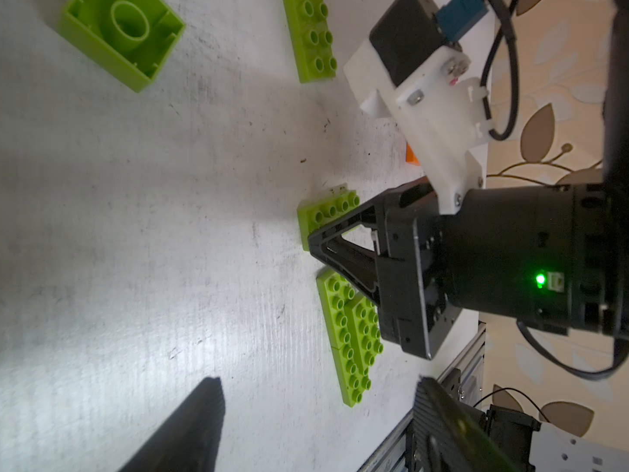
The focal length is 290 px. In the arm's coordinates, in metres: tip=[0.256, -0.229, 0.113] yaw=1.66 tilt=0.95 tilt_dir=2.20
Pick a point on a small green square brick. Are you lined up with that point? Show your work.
Small green square brick: pixel (120, 27)
Spot straight below the gripper: (183, 323)
Gap right in the image ≈ -0.032 m
Gap up in the image ≈ 0.125 m
Image right, in the arm's axes = (cos(yaw), sin(yaw)) = (cos(1.66), sin(1.66)) = (-0.089, 0.996)
Image up, in the arm's axes = (-sin(yaw), cos(yaw)) = (-0.996, -0.089)
Move = gap right × image right + gap up × image up = -0.032 × (-0.089, 0.996) + 0.125 × (-0.996, -0.089) = (-0.122, -0.043) m
Target = tip + move = (0.256, -0.229) + (-0.122, -0.043) = (0.134, -0.272) m
Distance to move = √((-0.122)² + (-0.043)²) = 0.129 m
Lined up (within 0.02 m)? 0.129 ≥ 0.02, so no
